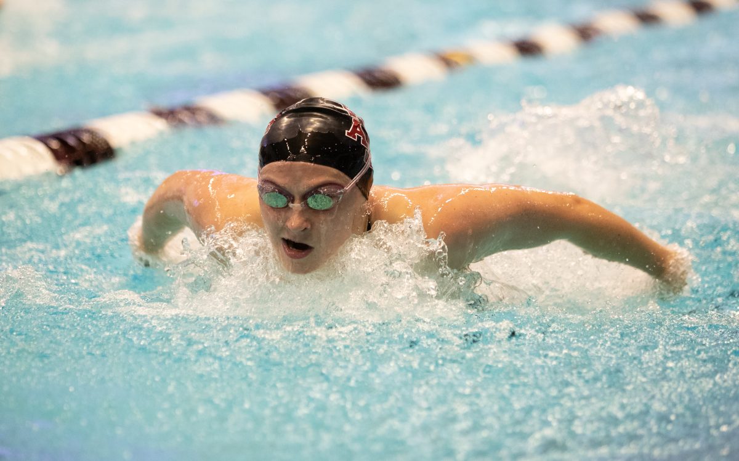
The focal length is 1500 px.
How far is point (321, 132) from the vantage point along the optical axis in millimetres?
4109

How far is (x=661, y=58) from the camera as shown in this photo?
1209cm

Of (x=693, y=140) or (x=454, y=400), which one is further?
(x=693, y=140)

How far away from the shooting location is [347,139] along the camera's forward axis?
417 cm

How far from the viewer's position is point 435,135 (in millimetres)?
8781

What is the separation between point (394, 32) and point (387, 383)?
10.2 m

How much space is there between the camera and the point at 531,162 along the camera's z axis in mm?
7340

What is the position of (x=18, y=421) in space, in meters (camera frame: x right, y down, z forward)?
(-0.85, 0.46, 3.62)

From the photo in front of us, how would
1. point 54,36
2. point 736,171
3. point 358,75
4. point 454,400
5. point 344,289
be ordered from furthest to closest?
point 54,36, point 358,75, point 736,171, point 344,289, point 454,400

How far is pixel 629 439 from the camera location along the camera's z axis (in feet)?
11.6

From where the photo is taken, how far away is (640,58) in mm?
12039

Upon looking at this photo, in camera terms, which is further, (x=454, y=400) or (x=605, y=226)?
(x=605, y=226)

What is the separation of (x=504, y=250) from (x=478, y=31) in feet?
31.8

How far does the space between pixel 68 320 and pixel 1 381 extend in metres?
0.59

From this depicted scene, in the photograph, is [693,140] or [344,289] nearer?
[344,289]

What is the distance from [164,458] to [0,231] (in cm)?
288

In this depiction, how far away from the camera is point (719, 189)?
23.5ft

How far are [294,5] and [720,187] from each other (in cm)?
880

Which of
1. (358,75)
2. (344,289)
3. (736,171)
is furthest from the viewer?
(358,75)

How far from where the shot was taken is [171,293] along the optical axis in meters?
4.88

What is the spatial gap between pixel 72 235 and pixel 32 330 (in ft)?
5.81

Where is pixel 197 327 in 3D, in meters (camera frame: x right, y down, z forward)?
(-0.50, 0.28, 4.38)

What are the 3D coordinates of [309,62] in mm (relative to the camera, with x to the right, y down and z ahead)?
(-479, -1339, 12008)
